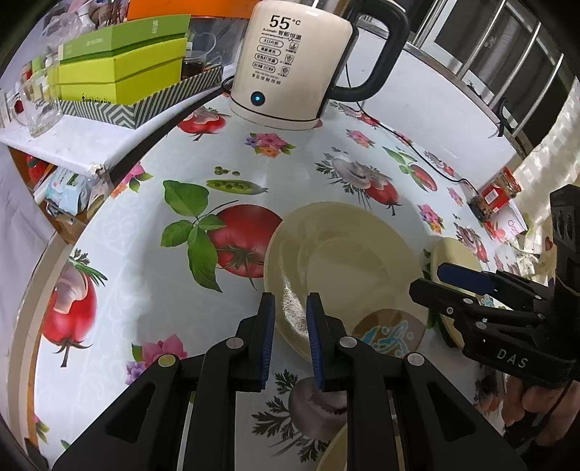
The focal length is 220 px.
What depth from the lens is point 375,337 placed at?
0.147m

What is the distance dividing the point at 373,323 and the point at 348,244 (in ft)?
0.222

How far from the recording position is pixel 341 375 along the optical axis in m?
0.064

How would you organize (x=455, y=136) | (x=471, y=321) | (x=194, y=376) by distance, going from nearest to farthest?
(x=194, y=376)
(x=471, y=321)
(x=455, y=136)

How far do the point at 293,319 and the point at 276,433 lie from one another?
8.1cm

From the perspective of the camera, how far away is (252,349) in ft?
0.246

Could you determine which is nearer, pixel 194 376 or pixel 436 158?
pixel 194 376

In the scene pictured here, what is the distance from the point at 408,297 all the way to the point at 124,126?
0.383 meters

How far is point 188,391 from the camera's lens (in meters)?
0.063

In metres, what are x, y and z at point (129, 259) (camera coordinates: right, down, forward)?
(-0.117, 0.012, 0.134)

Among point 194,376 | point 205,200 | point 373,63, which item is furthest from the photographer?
point 373,63

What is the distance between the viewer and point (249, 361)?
0.070 meters

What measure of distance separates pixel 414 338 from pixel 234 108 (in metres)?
0.343

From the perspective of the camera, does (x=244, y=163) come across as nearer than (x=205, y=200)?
No

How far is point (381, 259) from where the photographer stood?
182 millimetres

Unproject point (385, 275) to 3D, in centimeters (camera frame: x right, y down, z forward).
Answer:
(8.3, 2.8, 17.7)

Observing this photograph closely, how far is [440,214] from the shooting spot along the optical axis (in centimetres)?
29.3

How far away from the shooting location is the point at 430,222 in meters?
0.268

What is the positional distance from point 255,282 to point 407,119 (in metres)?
0.598

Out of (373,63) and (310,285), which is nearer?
(310,285)

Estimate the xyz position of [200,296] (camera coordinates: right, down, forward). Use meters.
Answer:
(-0.059, 0.036, 0.139)

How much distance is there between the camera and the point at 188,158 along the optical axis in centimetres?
19.9

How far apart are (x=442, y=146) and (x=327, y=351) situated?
69.1 cm
